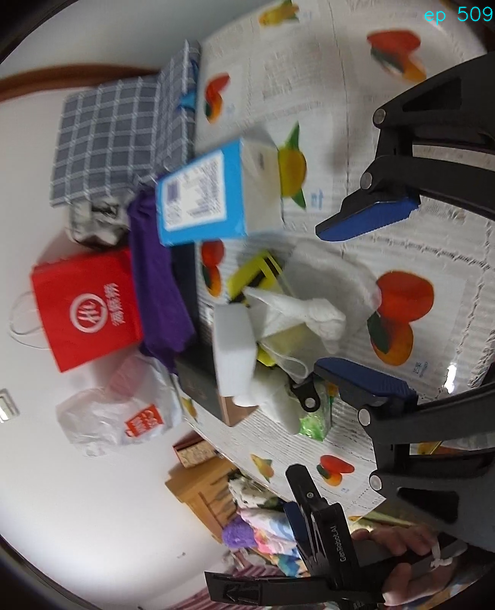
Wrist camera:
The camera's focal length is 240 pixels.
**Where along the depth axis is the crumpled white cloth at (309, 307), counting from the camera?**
0.18m.

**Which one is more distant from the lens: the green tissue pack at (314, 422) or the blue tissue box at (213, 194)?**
The green tissue pack.

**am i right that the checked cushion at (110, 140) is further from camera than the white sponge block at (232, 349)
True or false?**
True.

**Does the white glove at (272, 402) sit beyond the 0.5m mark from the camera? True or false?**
False.

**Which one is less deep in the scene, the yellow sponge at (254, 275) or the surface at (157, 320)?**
The yellow sponge at (254, 275).

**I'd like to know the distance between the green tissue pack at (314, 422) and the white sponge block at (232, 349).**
0.14m.

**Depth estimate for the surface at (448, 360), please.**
0.14m.

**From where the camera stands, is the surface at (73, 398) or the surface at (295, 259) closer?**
The surface at (295, 259).

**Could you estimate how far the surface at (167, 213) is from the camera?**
0.25m.

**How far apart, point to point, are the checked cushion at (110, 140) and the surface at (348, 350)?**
0.50m.

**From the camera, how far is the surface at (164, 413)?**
0.51m.

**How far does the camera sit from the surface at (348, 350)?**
0.21m.

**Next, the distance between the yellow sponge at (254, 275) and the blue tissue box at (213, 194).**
0.09m.

